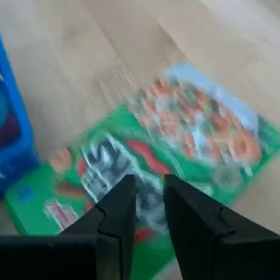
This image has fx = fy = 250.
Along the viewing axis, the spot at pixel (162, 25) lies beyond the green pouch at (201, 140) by 95 mm.
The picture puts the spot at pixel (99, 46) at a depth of 214 mm.
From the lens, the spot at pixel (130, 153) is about 125 mm away.
